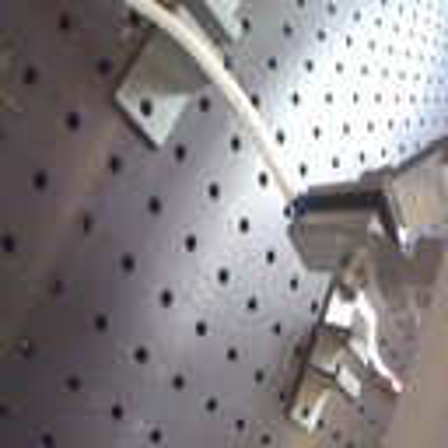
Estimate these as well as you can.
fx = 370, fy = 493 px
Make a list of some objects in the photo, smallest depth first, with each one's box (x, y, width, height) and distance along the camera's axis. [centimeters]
metal bracket: [116, 0, 126, 147], 17.1 cm
metal bracket: [290, 284, 78, 146], 22.4 cm
white cable: [357, 290, 45, 102], 26.5 cm

